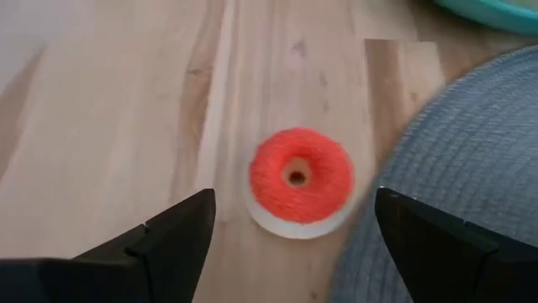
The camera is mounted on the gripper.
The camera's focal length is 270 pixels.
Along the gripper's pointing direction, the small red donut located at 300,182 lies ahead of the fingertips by 0.010 m.
